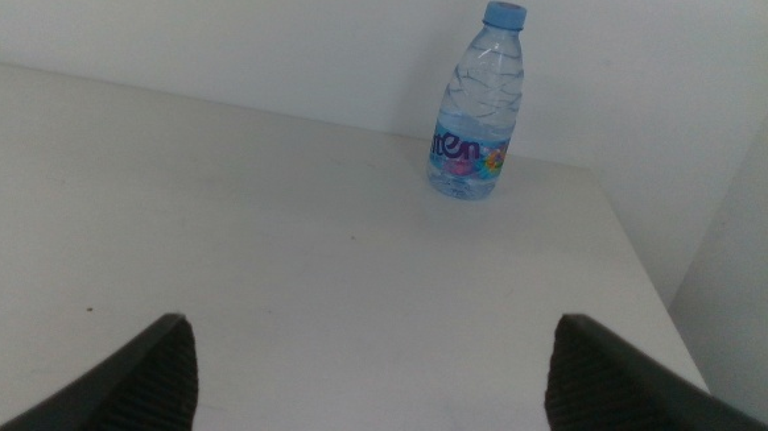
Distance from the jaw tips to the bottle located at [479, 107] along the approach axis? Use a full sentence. In the gripper's forward direction, the gap from the tips to the bottle located at [479, 107] measures 0.393 m.
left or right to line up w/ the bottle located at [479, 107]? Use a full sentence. To center on the bottle located at [479, 107], the arm must translate right.
